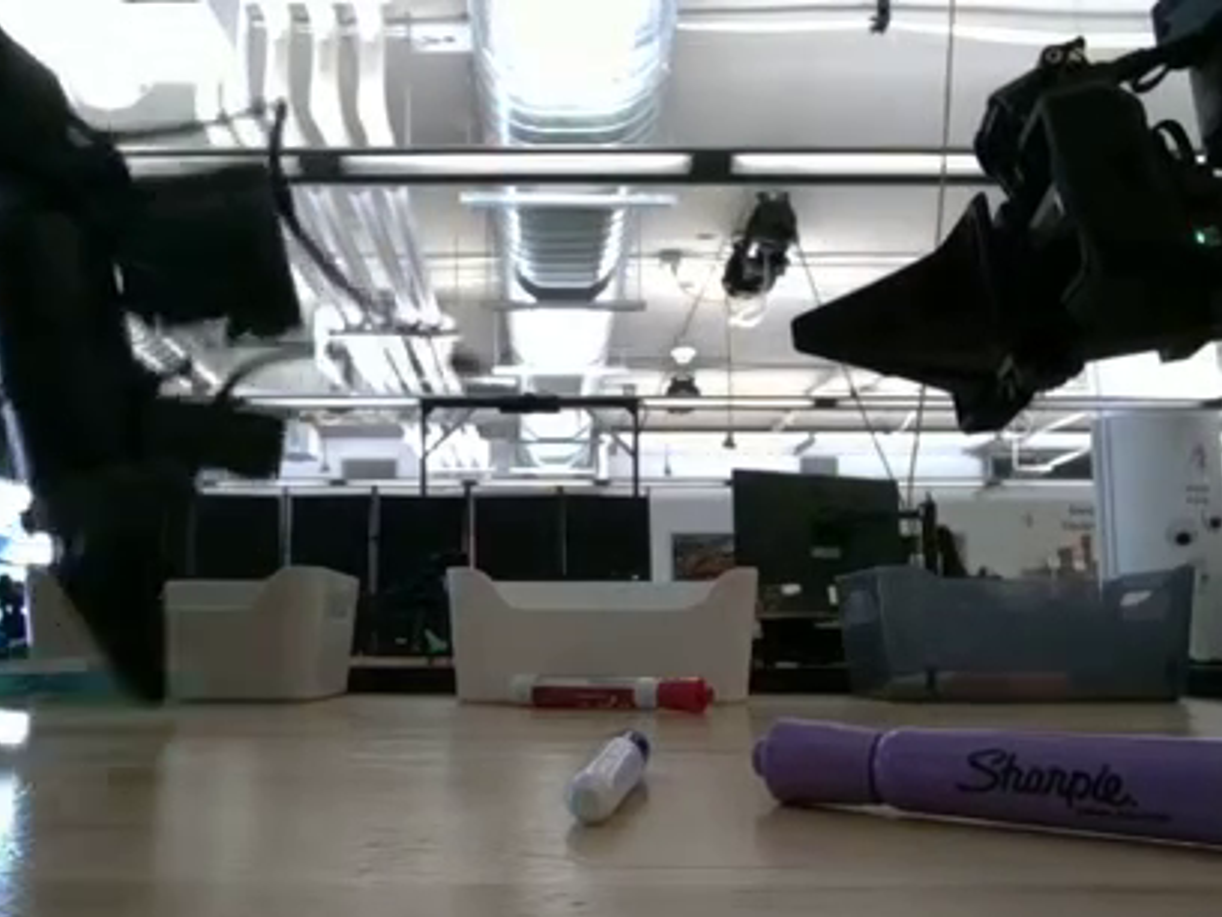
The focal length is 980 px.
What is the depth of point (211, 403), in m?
0.426
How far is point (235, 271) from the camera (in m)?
0.411
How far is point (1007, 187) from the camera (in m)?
0.395
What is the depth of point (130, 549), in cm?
39.4
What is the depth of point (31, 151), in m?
0.388
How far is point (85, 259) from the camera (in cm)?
40.4
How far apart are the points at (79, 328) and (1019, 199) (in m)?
0.384
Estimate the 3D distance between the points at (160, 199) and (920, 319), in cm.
31.1
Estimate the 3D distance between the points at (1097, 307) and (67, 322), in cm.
37.6
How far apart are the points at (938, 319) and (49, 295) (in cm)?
34.7
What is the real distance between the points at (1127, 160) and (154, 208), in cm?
35.3
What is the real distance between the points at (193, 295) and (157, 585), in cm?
12.4
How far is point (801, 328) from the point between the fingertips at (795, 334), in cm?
0.6
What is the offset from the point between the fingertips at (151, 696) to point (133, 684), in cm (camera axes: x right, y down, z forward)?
-0.2, -0.7, -1.5
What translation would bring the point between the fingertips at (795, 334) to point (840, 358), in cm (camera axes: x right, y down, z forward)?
1.7, 1.0, -0.3
